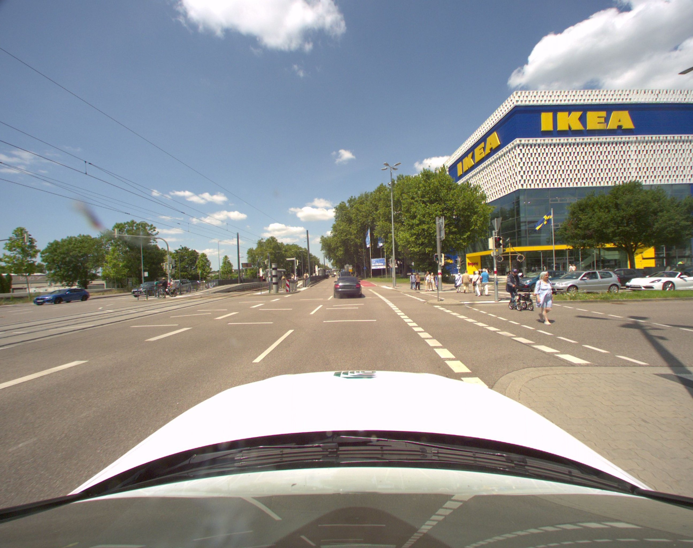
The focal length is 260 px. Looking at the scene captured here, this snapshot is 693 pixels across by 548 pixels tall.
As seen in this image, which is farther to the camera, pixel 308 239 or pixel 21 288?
pixel 21 288

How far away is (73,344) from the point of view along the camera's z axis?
6.10 metres

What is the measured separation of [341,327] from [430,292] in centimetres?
1511

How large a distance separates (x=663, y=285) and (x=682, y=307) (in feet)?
23.5

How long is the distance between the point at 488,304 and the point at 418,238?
1011 inches

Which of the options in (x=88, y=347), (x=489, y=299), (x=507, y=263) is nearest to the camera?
(x=88, y=347)

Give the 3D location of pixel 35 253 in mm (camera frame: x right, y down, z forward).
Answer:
(-36204, -2115, 29744)

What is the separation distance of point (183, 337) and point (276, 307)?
571 cm

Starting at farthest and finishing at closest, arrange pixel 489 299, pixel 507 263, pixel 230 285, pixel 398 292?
pixel 507 263
pixel 230 285
pixel 398 292
pixel 489 299

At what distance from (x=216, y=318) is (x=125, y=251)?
68.0 metres

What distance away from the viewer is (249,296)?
19.6 metres

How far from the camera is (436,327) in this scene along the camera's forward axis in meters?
7.03

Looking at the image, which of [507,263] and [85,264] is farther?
[85,264]

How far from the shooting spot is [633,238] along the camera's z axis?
30.0m

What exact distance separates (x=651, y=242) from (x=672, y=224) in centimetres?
366

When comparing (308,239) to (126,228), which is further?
(126,228)

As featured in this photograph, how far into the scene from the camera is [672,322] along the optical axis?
24.3 feet

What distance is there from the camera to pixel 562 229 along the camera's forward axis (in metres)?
33.7

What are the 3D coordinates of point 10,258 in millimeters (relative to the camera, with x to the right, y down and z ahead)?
(-37873, -1561, 28826)

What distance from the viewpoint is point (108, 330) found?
7.69 m

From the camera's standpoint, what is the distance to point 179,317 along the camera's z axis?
9.97 meters

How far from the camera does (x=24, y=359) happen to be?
16.3ft

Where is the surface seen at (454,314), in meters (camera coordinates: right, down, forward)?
(3.71, 1.48, 9.34)
